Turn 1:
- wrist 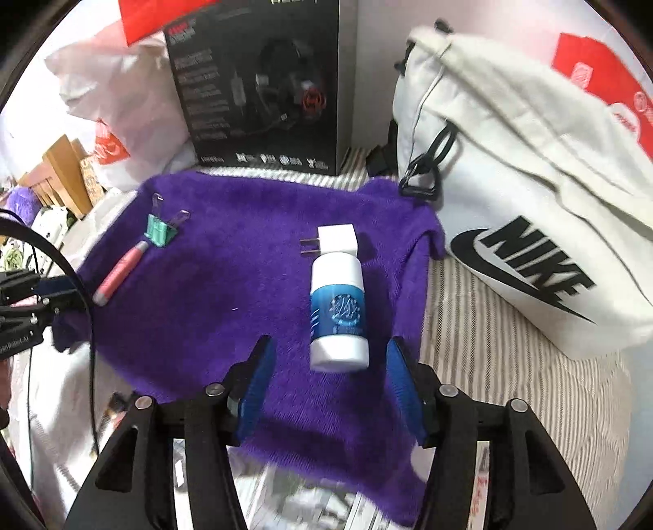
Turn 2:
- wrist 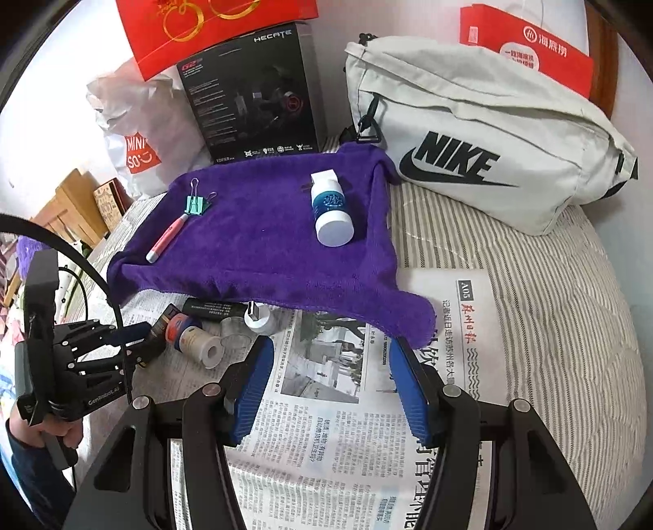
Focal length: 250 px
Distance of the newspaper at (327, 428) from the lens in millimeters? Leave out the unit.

156

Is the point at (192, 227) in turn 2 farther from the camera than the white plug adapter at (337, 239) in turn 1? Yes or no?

yes

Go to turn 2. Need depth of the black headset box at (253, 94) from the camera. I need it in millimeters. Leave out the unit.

299

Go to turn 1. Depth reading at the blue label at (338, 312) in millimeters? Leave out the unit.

148

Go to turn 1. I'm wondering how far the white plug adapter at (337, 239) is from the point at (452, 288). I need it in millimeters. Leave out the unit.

110

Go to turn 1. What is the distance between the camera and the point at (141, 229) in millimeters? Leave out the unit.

233

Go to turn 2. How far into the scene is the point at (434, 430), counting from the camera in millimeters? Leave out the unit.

62

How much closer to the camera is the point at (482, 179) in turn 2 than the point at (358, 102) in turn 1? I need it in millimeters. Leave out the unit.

54

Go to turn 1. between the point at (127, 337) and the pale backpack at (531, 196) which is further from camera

point at (127, 337)

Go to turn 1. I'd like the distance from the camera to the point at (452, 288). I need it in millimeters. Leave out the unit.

202

